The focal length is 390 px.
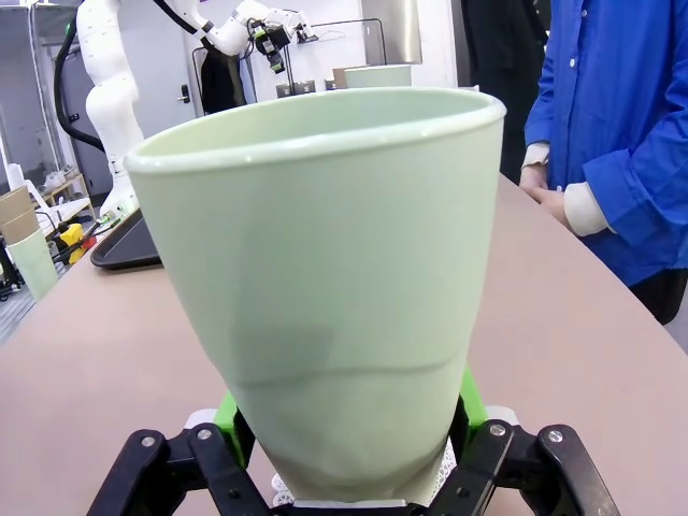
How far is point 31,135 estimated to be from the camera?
2.583 m

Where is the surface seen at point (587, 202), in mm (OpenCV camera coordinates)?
(311, -83, 436)

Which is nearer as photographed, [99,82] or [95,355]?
[95,355]

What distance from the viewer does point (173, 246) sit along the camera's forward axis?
0.206 ft

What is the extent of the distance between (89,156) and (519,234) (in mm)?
5128

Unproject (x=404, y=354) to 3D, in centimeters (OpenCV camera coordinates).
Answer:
(1.1, 1.7, 7.3)

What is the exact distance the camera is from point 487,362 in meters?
0.221

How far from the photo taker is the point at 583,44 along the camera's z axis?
0.449 meters

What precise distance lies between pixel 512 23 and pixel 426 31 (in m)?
2.125

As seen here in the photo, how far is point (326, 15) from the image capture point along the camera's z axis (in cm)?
338.4

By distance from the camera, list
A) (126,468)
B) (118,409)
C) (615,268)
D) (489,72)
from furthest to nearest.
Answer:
1. (489,72)
2. (615,268)
3. (118,409)
4. (126,468)

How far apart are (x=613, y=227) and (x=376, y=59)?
12.547ft

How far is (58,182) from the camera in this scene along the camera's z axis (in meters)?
2.558

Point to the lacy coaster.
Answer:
(444, 471)

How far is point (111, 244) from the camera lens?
1.474 feet

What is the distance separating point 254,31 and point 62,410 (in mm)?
957

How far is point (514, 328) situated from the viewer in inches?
9.61

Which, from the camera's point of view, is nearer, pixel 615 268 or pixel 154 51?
pixel 615 268
